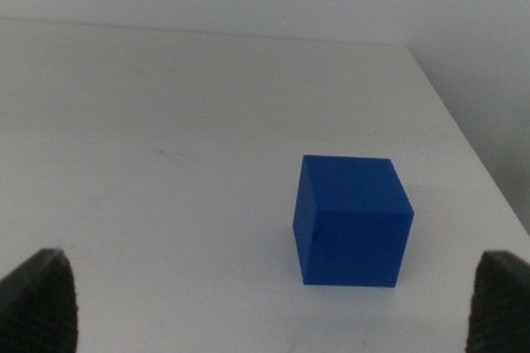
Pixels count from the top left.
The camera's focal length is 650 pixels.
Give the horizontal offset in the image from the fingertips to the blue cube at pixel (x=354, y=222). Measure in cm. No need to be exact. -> 5 cm right to line up with the blue cube at pixel (x=354, y=222).
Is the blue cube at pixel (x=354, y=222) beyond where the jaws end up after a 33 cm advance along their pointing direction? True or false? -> False
